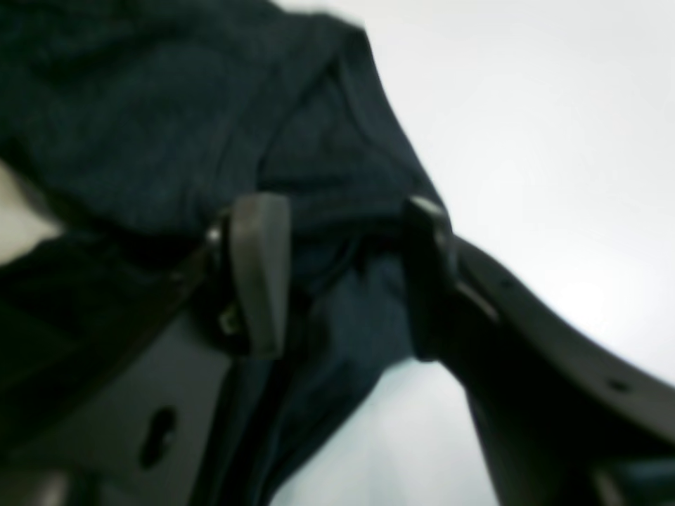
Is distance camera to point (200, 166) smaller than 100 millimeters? No
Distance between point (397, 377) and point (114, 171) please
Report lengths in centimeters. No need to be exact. Approx. 17 centimeters
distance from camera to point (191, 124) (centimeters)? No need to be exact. Approx. 19 centimeters
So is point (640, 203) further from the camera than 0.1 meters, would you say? Yes
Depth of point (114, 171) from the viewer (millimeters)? Approx. 176 millimeters
